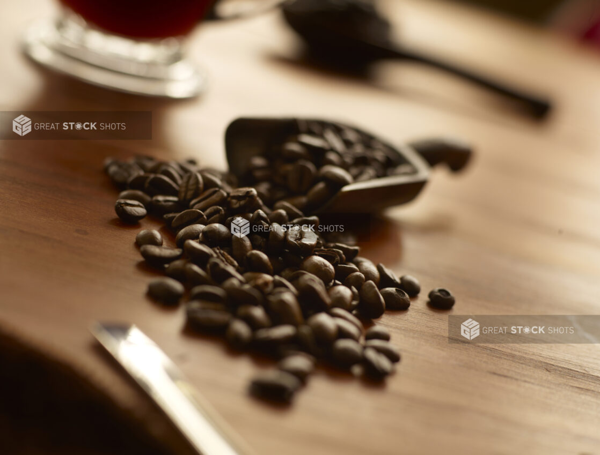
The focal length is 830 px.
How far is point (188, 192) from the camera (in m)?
0.23
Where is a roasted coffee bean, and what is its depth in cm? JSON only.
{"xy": [275, 386], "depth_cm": 18.0}
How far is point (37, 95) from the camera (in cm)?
27.5
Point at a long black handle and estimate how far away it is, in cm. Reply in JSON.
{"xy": [473, 76], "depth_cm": 38.5}
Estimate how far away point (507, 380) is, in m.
0.20
